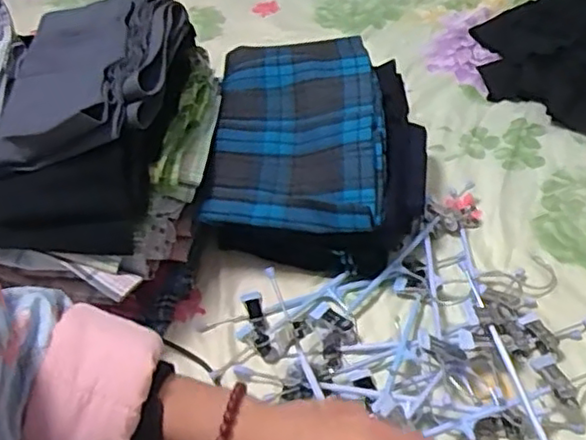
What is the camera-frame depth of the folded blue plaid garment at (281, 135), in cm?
75.4
